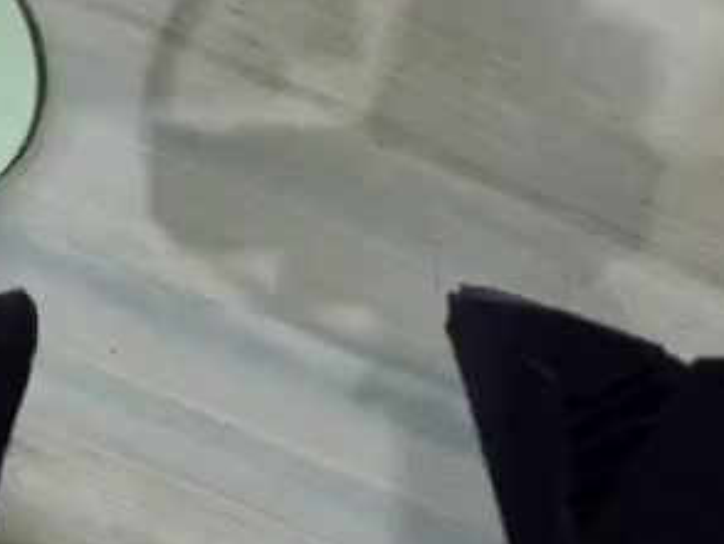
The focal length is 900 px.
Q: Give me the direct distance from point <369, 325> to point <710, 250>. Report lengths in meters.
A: About 0.137 m
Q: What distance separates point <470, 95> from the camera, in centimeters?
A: About 35.2 cm
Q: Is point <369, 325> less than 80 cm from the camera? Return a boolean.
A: True
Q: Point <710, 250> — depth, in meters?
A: About 0.379 m
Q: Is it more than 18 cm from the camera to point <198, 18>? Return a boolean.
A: True
